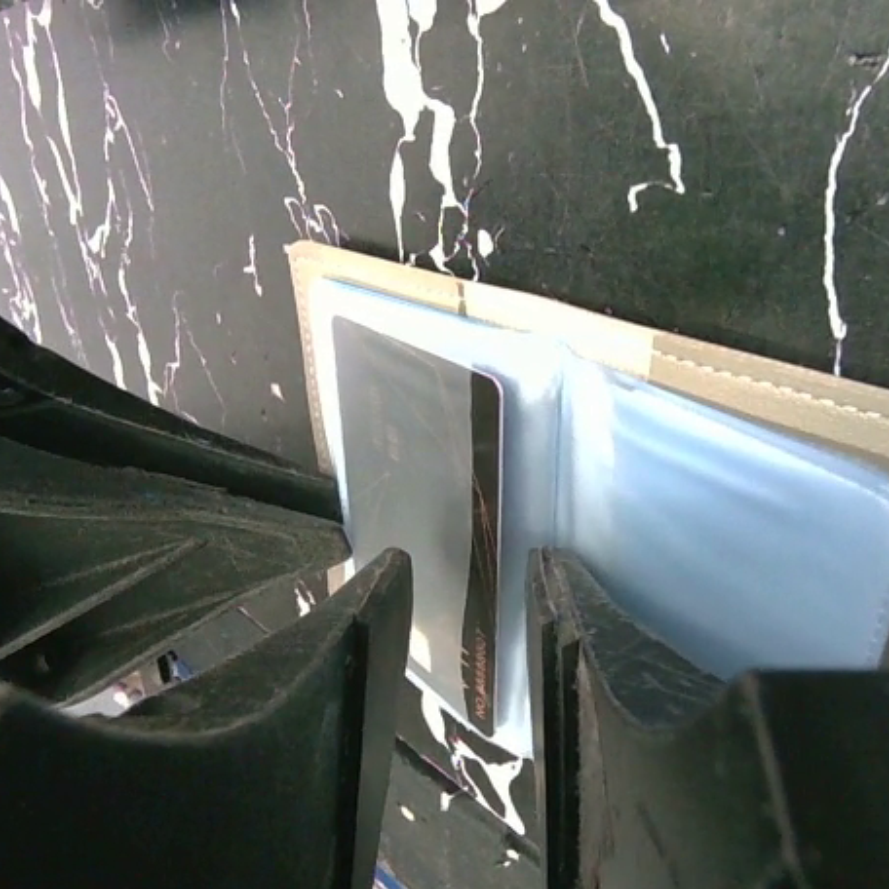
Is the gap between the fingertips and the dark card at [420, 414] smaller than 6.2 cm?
Yes.
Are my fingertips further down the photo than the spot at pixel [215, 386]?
Yes.
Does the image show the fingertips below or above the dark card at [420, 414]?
Below.
